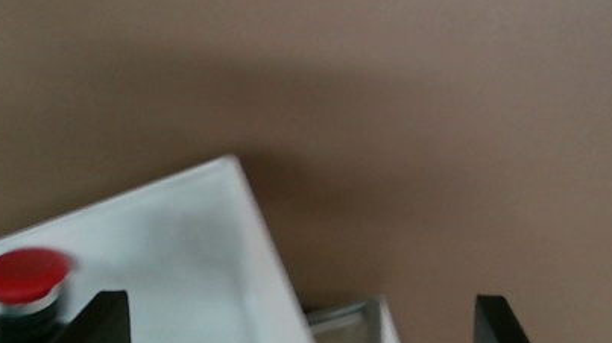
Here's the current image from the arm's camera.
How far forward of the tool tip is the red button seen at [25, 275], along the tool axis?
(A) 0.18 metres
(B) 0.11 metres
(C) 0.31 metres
(B) 0.11 metres

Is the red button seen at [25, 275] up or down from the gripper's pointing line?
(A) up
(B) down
(B) down

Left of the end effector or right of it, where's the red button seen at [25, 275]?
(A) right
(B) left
(B) left

